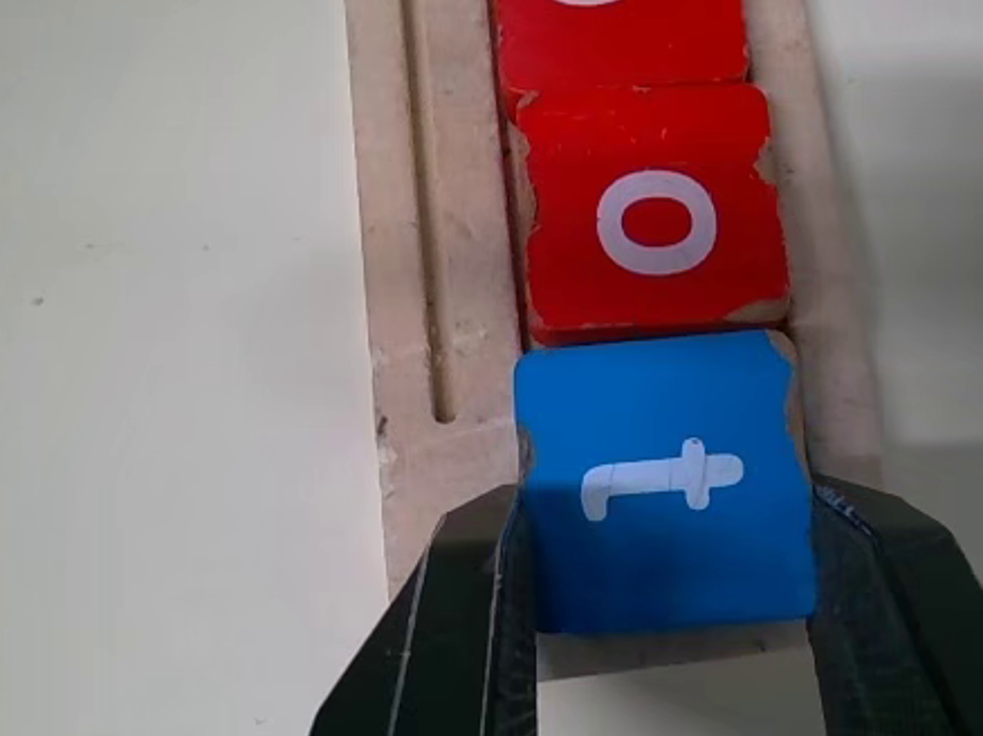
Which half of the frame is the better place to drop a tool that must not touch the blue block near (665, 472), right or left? left
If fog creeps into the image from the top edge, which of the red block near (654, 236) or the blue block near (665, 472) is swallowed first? the red block
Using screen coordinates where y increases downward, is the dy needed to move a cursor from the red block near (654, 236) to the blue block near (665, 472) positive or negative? positive
